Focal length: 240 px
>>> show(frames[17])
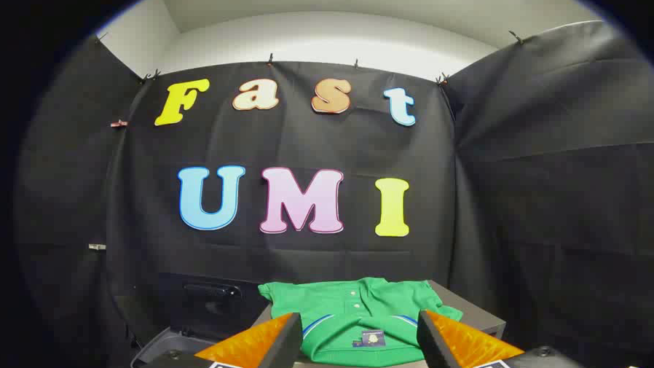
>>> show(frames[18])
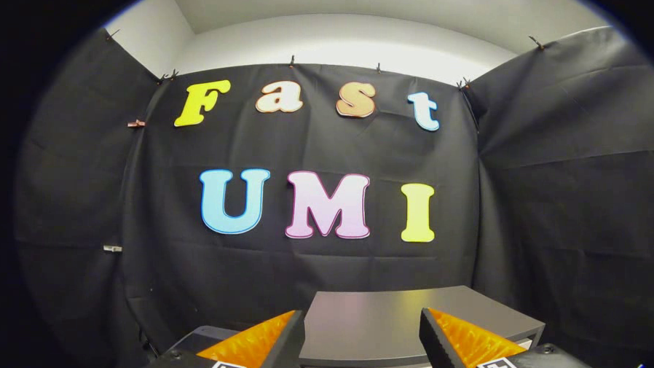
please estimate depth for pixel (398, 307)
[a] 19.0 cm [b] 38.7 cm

[b]

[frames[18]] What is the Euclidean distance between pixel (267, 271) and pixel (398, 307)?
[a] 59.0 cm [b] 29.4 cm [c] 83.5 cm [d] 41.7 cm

[a]

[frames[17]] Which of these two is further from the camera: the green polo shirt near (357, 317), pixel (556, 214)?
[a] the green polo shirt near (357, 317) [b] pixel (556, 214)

[b]

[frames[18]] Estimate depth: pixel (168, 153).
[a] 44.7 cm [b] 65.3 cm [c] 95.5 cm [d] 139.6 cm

[c]

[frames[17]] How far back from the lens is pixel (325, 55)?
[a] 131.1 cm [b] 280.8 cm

[a]

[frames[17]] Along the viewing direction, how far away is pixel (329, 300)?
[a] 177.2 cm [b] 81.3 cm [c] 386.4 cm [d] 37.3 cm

[d]

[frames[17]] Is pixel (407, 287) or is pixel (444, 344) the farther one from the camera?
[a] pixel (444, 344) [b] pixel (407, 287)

[b]

